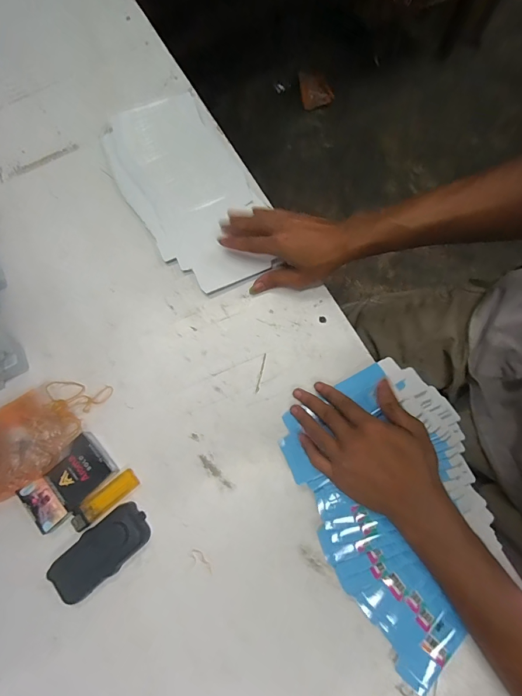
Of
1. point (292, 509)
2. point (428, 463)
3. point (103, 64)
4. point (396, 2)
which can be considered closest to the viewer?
point (428, 463)

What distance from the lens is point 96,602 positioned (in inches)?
14.66

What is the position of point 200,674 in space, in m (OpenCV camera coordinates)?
(-0.060, 0.322, 0.347)

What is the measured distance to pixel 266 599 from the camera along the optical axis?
0.368 m

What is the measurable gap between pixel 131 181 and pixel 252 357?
1.040 feet

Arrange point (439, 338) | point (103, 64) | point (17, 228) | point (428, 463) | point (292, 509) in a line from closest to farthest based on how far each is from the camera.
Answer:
point (428, 463)
point (292, 509)
point (439, 338)
point (17, 228)
point (103, 64)

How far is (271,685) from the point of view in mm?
350

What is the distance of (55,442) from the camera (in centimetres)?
40.1

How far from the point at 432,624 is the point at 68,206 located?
2.227 feet

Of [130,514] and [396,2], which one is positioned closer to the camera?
[130,514]

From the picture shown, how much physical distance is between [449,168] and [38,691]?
64.54 inches

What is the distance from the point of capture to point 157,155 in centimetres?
51.2

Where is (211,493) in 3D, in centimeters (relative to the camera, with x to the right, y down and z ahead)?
(-5.6, 16.5, 39.8)

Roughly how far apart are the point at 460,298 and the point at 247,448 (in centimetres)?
34.2

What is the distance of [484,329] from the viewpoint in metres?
0.430

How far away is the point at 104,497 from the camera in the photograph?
40.1cm

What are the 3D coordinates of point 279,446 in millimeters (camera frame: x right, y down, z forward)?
(22, 115, 411)

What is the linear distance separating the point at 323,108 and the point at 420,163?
0.418 meters

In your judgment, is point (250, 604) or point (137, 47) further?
point (137, 47)

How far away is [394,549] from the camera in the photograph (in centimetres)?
35.3

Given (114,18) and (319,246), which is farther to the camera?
(114,18)

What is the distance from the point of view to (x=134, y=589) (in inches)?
14.73

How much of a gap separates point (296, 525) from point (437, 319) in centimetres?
31.5
